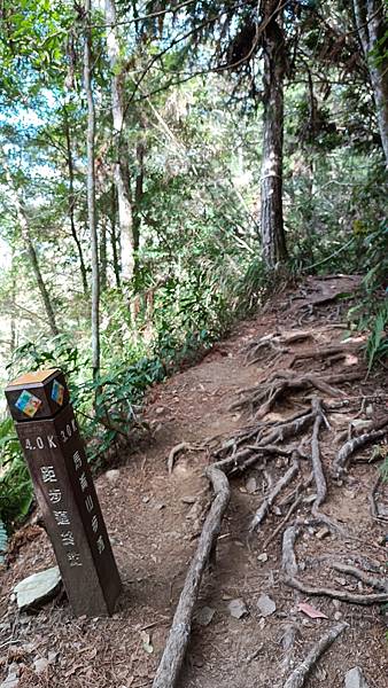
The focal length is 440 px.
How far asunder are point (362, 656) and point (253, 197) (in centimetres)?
1128

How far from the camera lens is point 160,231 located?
403 inches

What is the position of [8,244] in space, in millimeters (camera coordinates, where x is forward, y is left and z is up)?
(11969, 5005, 2681)

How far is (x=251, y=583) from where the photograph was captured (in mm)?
2484

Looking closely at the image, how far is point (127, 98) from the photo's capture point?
8281mm

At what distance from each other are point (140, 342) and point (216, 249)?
273 cm

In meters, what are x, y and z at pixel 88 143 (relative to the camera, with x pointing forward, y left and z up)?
(4.52, 1.07, 2.04)

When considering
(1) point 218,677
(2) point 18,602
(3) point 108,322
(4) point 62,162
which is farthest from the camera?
(4) point 62,162

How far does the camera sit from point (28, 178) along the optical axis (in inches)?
428

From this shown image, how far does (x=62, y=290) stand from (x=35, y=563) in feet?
34.5

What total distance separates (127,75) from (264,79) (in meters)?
2.42

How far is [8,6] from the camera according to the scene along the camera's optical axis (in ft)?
16.8

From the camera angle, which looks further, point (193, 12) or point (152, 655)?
point (193, 12)

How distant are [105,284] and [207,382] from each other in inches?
293

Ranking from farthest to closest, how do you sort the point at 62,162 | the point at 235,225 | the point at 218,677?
the point at 62,162, the point at 235,225, the point at 218,677

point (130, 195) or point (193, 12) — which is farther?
point (130, 195)

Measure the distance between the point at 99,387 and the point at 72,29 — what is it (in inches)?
135

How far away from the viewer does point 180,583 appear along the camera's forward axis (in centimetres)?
254

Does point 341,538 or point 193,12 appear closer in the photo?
point 341,538

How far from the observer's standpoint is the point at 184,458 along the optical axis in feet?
12.7

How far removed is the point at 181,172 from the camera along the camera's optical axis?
9586 mm

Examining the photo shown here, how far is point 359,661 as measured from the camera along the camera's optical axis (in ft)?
6.35

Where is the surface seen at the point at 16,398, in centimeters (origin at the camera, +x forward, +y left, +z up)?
(204, 82, -25)
